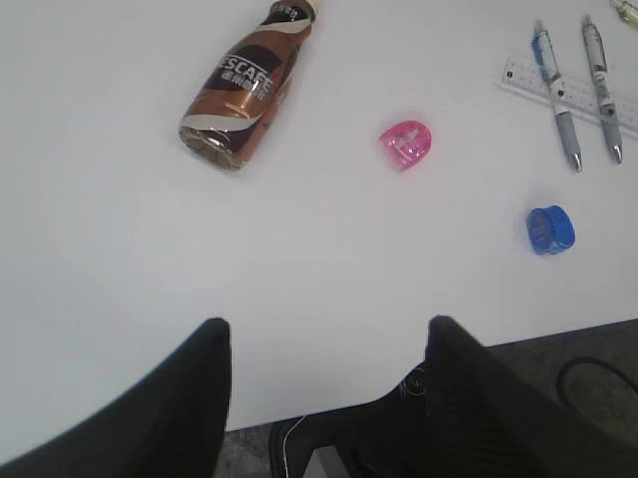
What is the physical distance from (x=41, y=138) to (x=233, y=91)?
0.529 ft

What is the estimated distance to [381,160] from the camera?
1.388 feet

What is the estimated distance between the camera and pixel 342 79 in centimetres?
43.1

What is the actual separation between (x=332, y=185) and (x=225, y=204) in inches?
3.52

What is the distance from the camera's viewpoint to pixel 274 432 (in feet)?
3.050

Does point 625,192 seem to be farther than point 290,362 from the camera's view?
Yes

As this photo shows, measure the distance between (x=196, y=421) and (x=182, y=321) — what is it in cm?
29.9

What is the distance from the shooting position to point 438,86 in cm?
44.2

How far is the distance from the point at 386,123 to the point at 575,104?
0.176 m

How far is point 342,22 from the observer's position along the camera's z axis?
441 mm

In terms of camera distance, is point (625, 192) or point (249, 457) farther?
point (249, 457)

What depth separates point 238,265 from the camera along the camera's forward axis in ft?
1.288

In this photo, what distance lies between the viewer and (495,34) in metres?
0.459

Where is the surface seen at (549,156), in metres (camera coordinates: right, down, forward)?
(0.207, -0.075, 0.445)

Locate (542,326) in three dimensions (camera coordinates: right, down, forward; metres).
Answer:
(0.186, 0.073, 0.417)

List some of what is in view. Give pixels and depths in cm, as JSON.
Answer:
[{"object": "coffee bottle", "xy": [245, 86], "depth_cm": 35.9}, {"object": "table", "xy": [119, 258], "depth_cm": 38.2}]

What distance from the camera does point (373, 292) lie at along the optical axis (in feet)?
1.322

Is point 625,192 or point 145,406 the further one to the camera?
point 625,192
